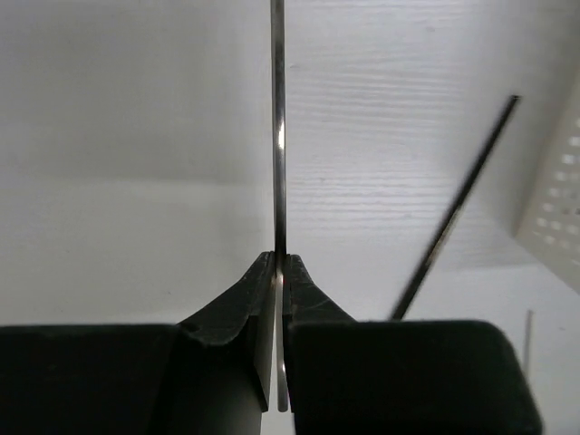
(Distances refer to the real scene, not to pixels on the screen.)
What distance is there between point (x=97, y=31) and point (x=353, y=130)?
11.5 cm.
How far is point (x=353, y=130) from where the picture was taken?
17.1 cm.
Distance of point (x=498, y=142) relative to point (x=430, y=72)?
5.6 cm.
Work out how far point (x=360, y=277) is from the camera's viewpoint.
21.8 cm.
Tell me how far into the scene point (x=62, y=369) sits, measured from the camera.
3.1 cm.
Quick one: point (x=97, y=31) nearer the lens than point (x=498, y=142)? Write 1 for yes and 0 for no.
1
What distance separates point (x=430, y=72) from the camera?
16.1 cm.
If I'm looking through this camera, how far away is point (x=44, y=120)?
15.1 cm.
